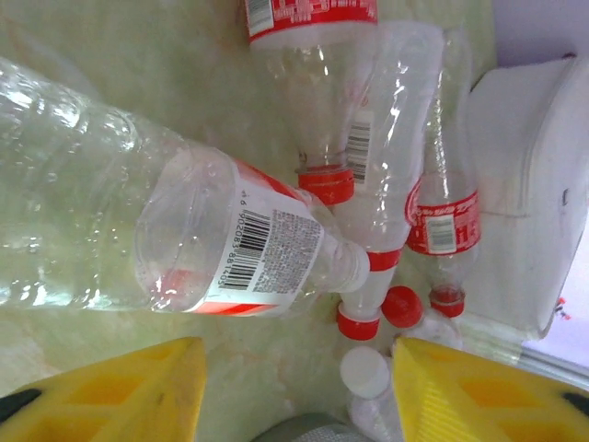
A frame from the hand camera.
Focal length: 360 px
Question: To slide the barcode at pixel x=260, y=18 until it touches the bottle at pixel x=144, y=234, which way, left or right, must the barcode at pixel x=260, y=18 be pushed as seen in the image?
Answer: Left.

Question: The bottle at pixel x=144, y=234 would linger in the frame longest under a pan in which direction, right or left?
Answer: Left.

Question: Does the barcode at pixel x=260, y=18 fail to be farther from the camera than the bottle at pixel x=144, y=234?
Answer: No.

